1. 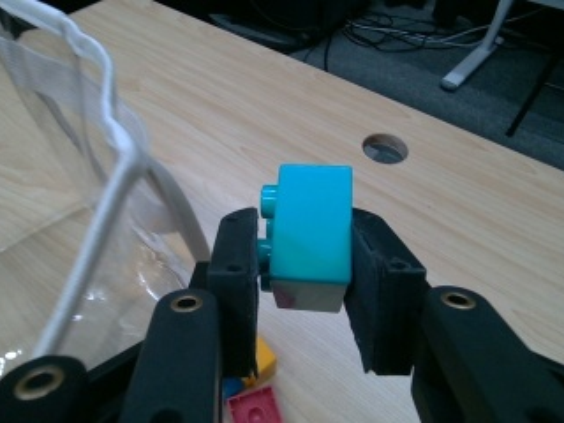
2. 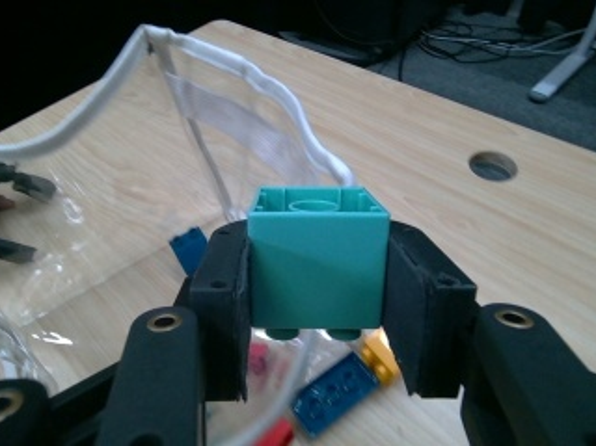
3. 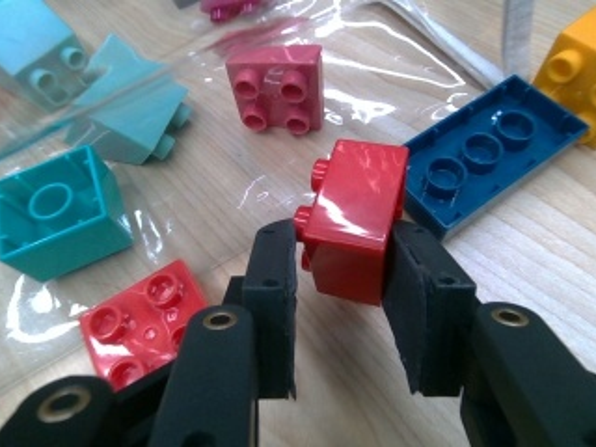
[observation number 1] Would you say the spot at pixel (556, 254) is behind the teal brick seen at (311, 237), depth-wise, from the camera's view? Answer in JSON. {"estimate": true}
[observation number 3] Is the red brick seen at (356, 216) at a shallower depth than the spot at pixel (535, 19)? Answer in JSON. {"estimate": true}
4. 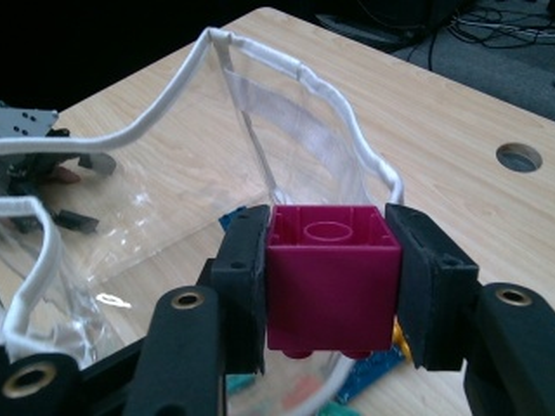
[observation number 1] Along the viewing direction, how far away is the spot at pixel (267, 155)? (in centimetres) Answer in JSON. {"estimate_cm": 41.0}
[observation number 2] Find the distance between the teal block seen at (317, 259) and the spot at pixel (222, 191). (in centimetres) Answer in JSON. {"estimate_cm": 32.5}
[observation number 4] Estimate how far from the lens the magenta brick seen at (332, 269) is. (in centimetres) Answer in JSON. {"estimate_cm": 8.9}
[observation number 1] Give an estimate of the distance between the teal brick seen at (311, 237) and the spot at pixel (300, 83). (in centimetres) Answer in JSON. {"estimate_cm": 43.3}
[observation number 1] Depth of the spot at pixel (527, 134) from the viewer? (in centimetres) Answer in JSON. {"estimate_cm": 144.5}
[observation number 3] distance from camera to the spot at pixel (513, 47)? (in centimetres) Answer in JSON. {"estimate_cm": 14.0}
